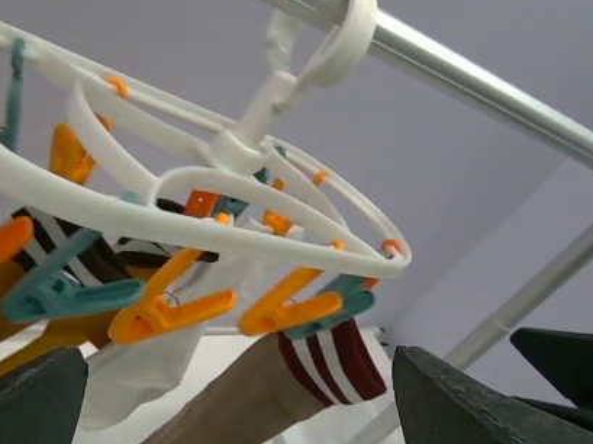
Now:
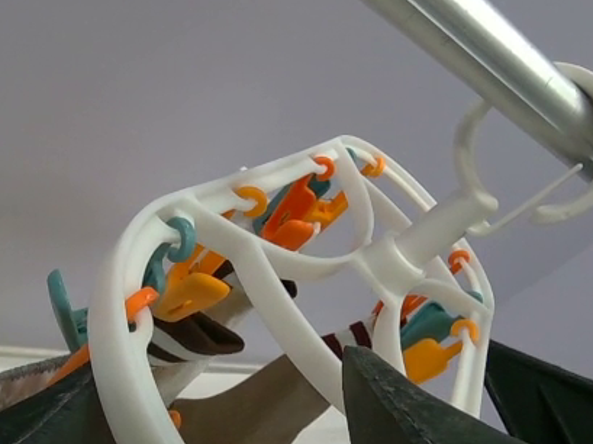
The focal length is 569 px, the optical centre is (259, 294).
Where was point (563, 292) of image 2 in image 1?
[524, 217]
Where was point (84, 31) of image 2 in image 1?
[10, 21]
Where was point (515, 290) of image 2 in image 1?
[479, 223]
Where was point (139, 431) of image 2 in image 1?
moved
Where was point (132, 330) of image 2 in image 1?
moved
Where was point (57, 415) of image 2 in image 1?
on the gripper
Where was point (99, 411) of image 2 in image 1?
on the gripper
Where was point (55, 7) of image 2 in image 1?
out of view
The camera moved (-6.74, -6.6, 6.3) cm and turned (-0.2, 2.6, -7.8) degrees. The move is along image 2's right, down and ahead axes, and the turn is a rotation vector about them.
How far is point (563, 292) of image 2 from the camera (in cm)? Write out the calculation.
Same point in image 1: (524, 217)
Lens distortion: small
Corrected for the turn = (524, 217) rotated by (0.2, -2.6, 7.8) degrees = (501, 251)
Disparity in x = 501 - 563 = -62 px
Pixels from centre = 501 - 259 = 242 px
Depth = (focal length · move right - pixels from centre · move ahead) / disparity = (569 · (-6.74) - 242 · 6.3) / (-62) = (-3835.06 - 1524.6) / (-62) = -5359.66 / (-62) = 86.4 cm
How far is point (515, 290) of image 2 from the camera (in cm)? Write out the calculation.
Same point in image 1: (479, 223)
Lens distortion: small
Corrected for the turn = (479, 223) rotated by (0.2, -2.6, 7.8) degrees = (458, 250)
Disparity in x = 458 - 515 = -57 px
Pixels from centre = 458 - 259 = 199 px
Depth = (focal length · move right - pixels from centre · move ahead) / disparity = (569 · (-6.74) - 199 · 6.3) / (-57) = (-3835.06 - 1253.7) / (-57) = -5088.76 / (-57) = 89.3 cm
